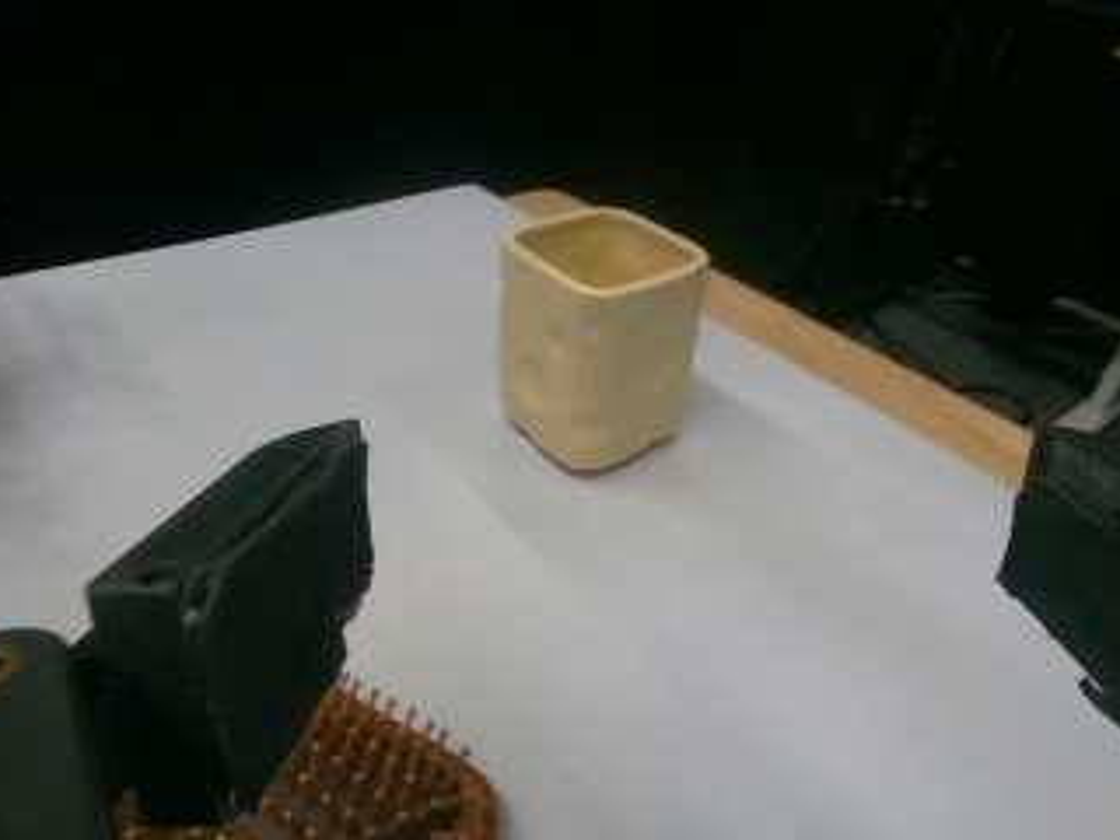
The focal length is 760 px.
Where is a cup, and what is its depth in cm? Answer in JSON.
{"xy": [600, 337], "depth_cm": 34.5}
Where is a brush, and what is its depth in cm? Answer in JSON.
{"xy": [379, 778], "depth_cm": 24.3}
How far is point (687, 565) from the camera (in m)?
0.358
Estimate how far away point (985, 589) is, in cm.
36.0
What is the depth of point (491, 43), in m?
0.872
